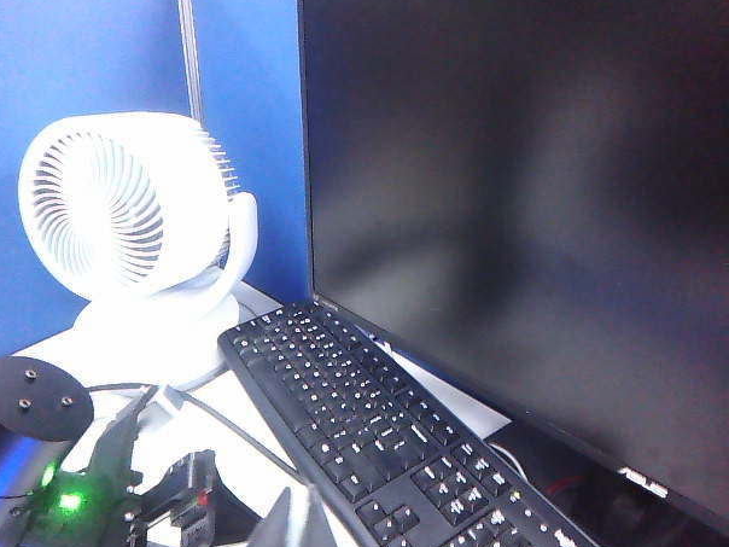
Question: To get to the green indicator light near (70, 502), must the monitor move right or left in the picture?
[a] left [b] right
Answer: [a]

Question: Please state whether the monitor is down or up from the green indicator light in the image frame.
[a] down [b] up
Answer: [b]

